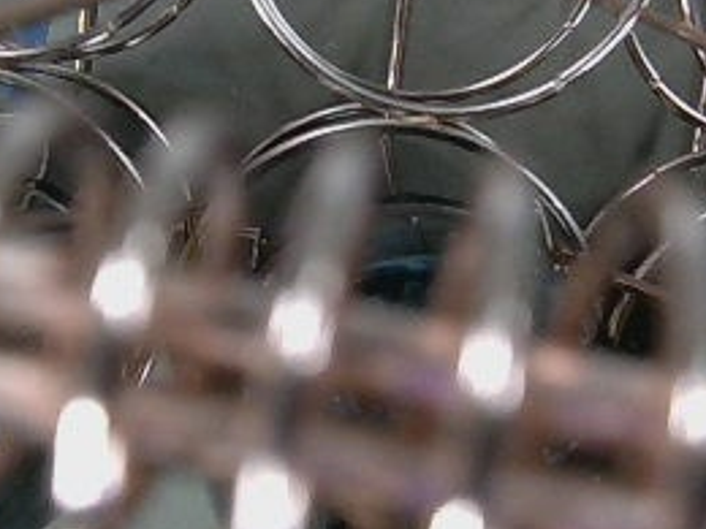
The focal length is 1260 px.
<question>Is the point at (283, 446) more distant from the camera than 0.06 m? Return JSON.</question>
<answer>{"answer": true}</answer>
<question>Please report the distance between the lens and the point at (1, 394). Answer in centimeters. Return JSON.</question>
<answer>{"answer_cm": 12.0}</answer>
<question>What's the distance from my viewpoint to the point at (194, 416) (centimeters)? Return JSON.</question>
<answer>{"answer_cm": 11.4}</answer>
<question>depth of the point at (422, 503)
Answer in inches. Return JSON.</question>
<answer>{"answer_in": 4.4}</answer>
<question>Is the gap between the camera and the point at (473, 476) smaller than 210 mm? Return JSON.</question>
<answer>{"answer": true}</answer>
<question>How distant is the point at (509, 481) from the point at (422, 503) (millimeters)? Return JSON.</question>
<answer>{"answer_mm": 8}</answer>
